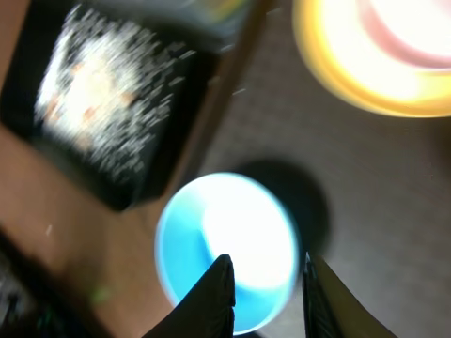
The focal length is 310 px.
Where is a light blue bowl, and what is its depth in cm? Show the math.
Position in the image: (224, 198)
Opposite edges: (161, 216), (295, 282)
Size in the image = √((295 − 161)² + (282 − 216)²) = 149 px
True size ≈ 12.3 cm
Depth = focal length × true size / size in the image = 310 × 12.3 / 149 = 25.6 cm
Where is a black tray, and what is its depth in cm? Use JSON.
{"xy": [121, 195], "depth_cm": 33.3}
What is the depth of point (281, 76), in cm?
26.8
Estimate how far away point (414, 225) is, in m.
0.220
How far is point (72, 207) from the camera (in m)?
0.380
